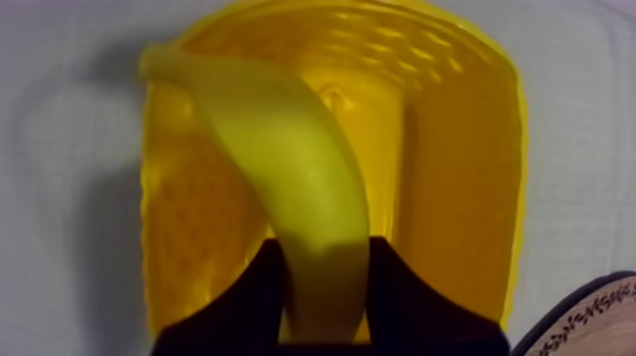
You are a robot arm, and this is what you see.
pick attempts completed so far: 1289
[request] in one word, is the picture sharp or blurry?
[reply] blurry
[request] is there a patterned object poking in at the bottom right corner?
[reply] yes, part of an object with a dark floral-looking pattern shows there.
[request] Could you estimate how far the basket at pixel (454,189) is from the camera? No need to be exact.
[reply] About 0.22m
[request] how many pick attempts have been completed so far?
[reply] 1289 pick attempts
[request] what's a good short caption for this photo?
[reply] gripper holding a banana over a basket
